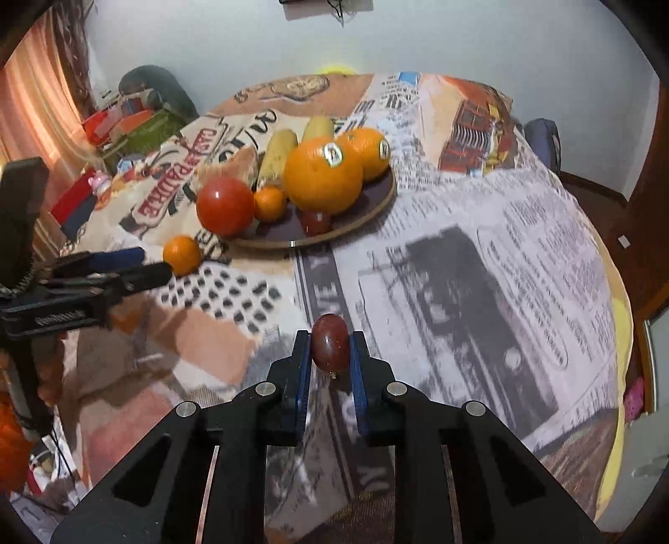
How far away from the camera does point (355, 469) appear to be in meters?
0.111

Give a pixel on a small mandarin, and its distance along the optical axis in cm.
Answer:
(269, 204), 21.2 cm

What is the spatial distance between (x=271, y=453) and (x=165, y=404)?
79mm

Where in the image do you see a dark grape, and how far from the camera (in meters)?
(316, 221), 0.195 meters

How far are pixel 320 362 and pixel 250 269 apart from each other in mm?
118

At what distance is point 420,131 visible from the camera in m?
0.299

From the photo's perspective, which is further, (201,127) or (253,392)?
(201,127)

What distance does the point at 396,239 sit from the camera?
0.205m

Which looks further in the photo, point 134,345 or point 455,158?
point 455,158

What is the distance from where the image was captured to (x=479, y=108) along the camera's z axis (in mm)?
323

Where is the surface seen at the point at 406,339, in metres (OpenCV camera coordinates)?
(0.050, 0.039, 0.154)

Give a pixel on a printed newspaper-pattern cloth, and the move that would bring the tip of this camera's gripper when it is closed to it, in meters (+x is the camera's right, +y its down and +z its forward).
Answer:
(480, 250), offset (0.122, -0.057, 0.052)

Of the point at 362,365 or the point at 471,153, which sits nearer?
the point at 362,365

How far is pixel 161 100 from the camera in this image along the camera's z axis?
3.387ft

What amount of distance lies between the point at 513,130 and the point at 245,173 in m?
0.462

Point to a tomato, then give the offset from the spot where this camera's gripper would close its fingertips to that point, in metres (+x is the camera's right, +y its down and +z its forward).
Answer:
[225,205], offset (-0.077, -0.090, 0.050)

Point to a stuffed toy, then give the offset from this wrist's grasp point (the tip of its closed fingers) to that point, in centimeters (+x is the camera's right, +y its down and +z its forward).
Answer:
(154,90), offset (-100.9, -112.7, 82.0)

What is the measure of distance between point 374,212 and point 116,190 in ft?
1.385

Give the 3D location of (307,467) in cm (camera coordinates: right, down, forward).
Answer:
(-1.1, 10.3, 11.2)

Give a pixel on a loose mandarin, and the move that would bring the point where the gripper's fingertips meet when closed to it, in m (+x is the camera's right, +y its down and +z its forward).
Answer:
(181, 255), offset (-0.129, -0.055, 0.072)

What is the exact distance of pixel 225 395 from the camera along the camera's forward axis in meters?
0.137

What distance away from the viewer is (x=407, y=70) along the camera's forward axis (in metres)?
0.905

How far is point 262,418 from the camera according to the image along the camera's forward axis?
6.8 cm
